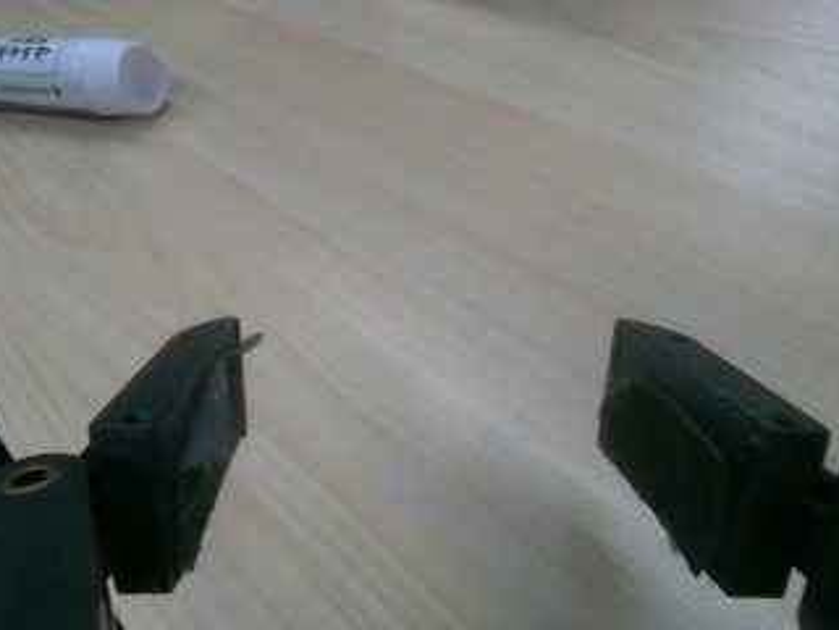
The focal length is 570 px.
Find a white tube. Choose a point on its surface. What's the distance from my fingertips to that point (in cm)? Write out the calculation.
Where the fingertips would meet: pixel (416, 348), depth ~ 11.2 cm
White tube: pixel (77, 74), depth ~ 22.3 cm
Forward = object depth - fingertip depth = 22.3 - 11.2 = 11.1 cm
Right of the fingertips ~ -12.4 cm
Down from the fingertips ~ -10.1 cm
Total distance = sqrt(forward**2 + right**2 + down**2) = sqrt(11.1**2 + (-12.4)**2 + (-10.1)**2) = 19.5 cm
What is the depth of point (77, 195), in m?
0.220
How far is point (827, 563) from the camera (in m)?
0.063
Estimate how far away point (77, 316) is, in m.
0.185
